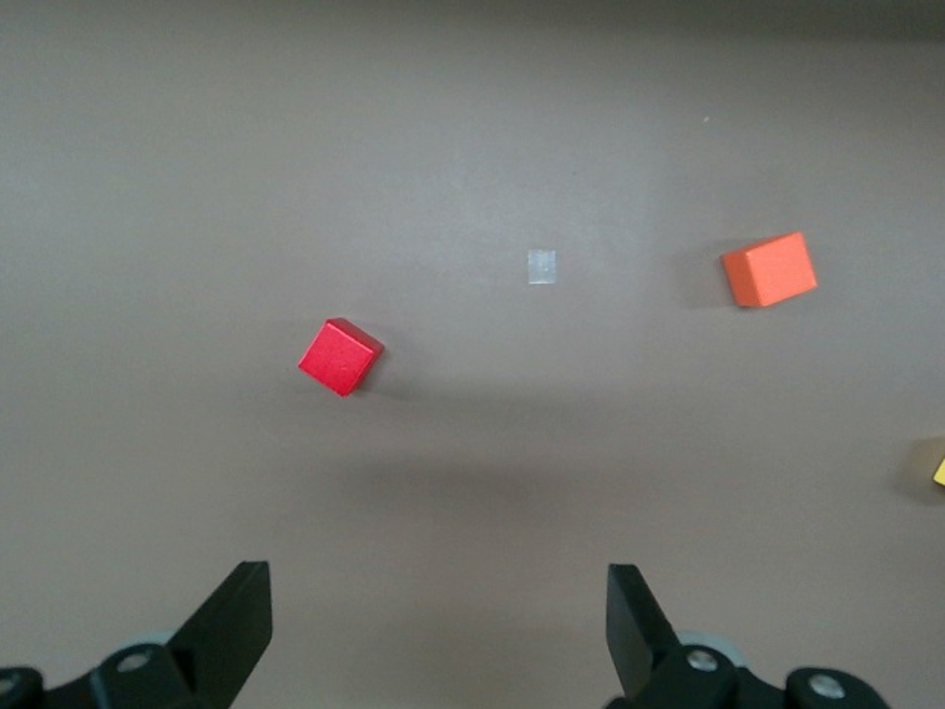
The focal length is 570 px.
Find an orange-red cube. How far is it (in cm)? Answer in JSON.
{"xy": [768, 271], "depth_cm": 47.1}
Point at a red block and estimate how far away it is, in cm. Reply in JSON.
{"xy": [340, 358], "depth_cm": 47.7}
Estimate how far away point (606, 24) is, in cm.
49.7
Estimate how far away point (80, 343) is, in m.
0.525
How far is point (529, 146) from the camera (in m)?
0.507
